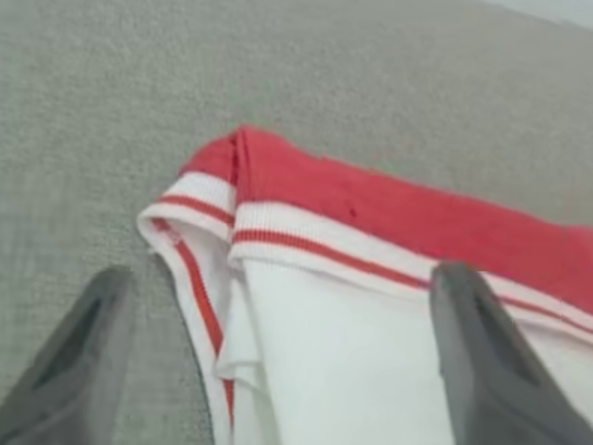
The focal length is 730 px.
Input: The surface at (238, 206) is how far from the camera?
A) 19.6 centimetres
B) 13.1 centimetres
Output: A
Input: Which would the camera see as farther away: the surface at (306, 204) or the surface at (204, 54)?
A) the surface at (204, 54)
B) the surface at (306, 204)
Output: A
Input: is the camera less than 20 centimetres away from the surface at (322, 104)
A) No
B) Yes
Output: A
